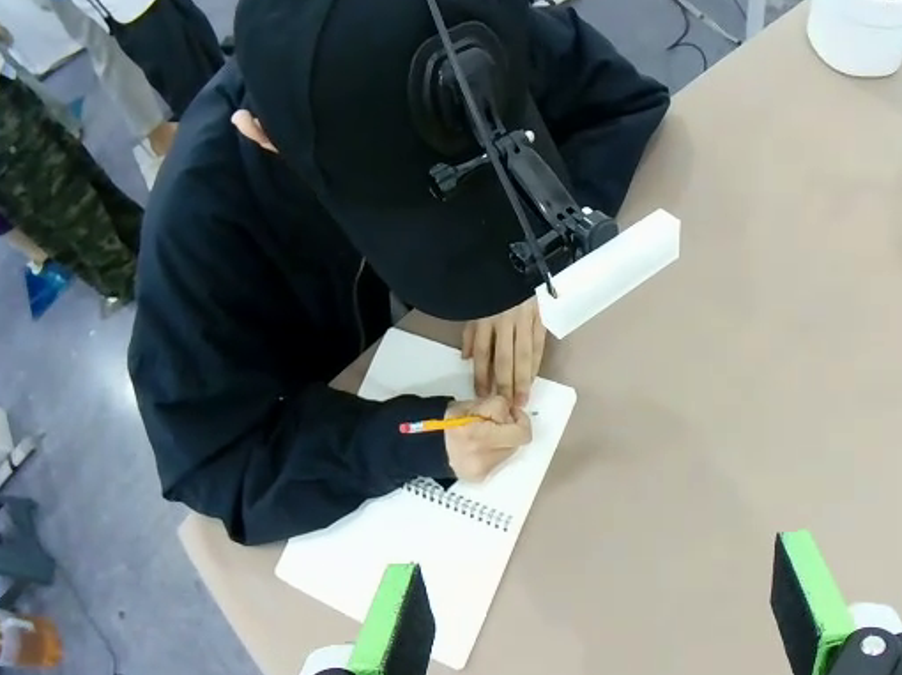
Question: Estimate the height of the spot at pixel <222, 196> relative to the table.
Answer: 20.9 centimeters

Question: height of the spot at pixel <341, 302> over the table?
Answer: 5.8 centimeters

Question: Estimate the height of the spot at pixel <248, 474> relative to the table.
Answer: 7.5 centimeters

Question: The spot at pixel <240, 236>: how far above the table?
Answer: 17.5 centimeters

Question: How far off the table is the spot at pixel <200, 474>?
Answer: 8.7 centimeters

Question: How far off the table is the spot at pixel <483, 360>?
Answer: 2.2 centimeters

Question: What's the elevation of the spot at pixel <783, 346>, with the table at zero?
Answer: 0.0 centimeters

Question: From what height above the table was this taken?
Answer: 57.8 centimeters

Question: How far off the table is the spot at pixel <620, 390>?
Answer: 0.0 centimeters

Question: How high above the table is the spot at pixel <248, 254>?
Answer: 15.9 centimeters

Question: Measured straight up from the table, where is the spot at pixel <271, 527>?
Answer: 4.3 centimeters

